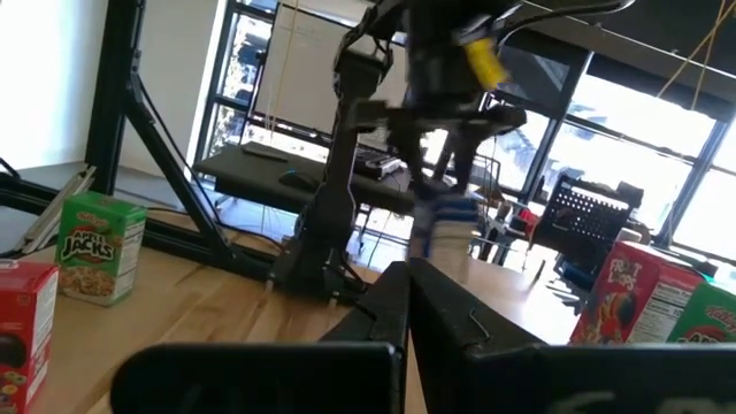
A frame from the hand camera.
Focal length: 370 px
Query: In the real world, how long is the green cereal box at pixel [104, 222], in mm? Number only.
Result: 126
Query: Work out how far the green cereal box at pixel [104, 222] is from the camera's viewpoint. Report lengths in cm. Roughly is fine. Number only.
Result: 42
